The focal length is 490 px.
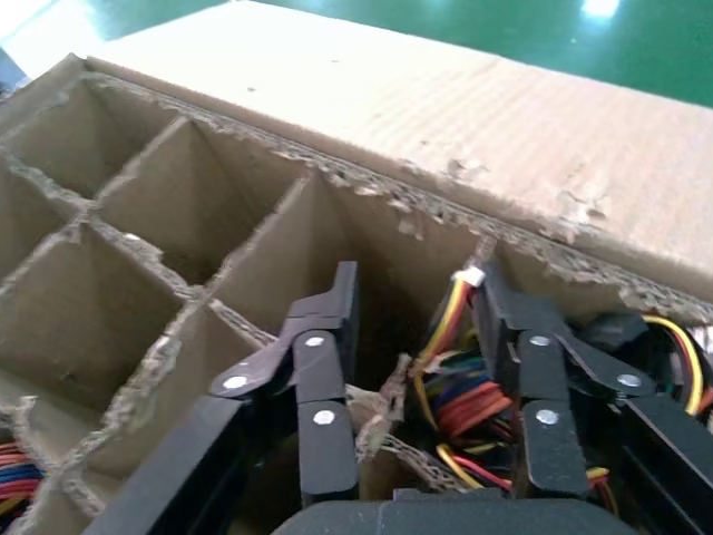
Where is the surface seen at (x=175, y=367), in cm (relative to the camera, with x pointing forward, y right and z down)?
(19.8, -7.2, 4.0)

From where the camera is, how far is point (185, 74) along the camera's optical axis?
0.916 ft

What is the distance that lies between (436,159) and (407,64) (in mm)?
90

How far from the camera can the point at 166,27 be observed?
0.331 metres

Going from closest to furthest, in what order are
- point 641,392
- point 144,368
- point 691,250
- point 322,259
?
1. point 641,392
2. point 691,250
3. point 144,368
4. point 322,259

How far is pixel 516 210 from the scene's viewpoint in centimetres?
18.0

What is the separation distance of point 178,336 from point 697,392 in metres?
0.185

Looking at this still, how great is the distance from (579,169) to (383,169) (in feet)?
0.264

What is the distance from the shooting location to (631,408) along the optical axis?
92 mm

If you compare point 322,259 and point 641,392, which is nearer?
point 641,392

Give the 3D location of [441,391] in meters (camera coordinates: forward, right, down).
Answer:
(0.163, 0.029, 0.042)

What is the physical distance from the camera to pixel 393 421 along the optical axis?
6.40 inches

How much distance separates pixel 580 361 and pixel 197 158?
24.1 cm

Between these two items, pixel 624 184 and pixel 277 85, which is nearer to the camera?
pixel 624 184

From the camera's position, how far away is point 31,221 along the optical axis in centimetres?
31.5

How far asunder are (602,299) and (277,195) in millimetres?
179

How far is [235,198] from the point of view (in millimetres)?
311

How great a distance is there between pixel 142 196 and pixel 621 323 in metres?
0.236

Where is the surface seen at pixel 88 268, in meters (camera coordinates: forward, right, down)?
(0.254, -0.136, 0.000)

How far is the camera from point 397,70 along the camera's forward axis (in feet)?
0.851

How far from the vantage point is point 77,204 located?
0.837 ft

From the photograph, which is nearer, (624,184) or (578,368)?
(578,368)

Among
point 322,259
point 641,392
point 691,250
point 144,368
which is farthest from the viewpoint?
point 322,259
